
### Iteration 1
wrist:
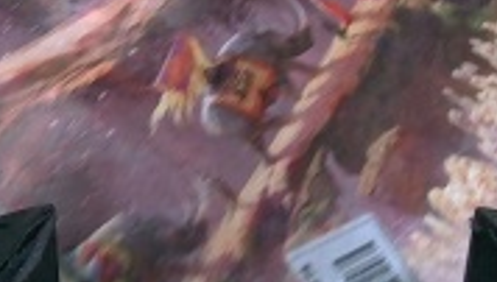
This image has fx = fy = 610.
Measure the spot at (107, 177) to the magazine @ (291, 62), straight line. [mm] 45
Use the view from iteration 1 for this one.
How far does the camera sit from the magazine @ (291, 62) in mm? 127

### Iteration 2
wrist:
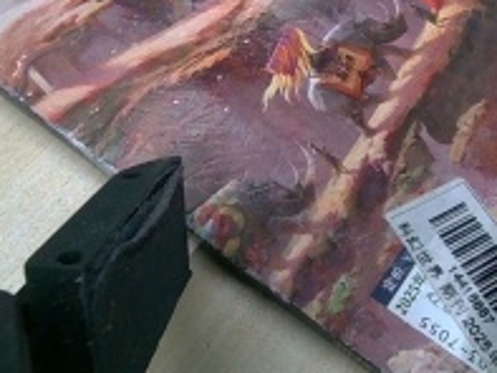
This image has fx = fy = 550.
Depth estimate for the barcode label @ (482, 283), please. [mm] 96
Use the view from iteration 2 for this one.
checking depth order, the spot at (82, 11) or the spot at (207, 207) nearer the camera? spot at (207, 207)

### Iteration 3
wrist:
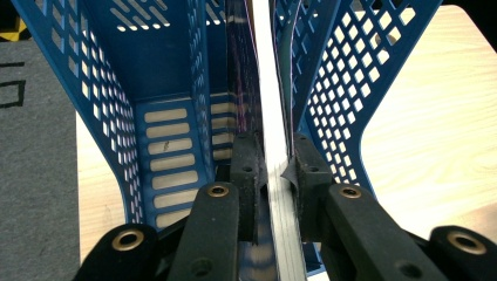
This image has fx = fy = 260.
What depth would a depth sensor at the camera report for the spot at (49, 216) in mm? 868
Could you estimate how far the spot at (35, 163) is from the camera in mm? 927
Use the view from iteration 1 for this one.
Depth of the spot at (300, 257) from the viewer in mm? 105
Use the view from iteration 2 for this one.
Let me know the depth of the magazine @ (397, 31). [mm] 123
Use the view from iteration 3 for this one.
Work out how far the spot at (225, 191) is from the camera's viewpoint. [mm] 72
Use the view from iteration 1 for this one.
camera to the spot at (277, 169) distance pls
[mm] 114
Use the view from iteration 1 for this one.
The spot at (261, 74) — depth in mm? 124
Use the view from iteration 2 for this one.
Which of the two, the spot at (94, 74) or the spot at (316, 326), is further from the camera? spot at (94, 74)
